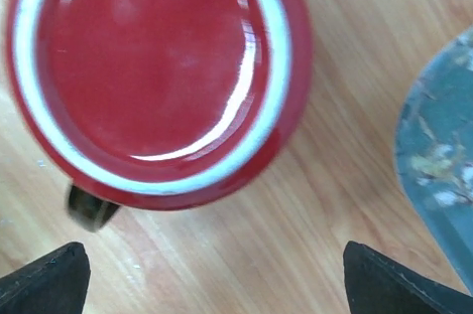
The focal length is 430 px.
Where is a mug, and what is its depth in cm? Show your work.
Pixel: (159, 50)
Edge pixels: (15, 98), (306, 98)
Size in the image = 306 − 15 = 291 px
Actual size ≈ 7.6 cm
Distance = focal length × actual size / size in the image = 430 × 7.6 / 291 = 11.2 cm
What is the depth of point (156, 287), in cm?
22.4
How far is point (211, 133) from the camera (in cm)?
11.2
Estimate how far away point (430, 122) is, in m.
0.183
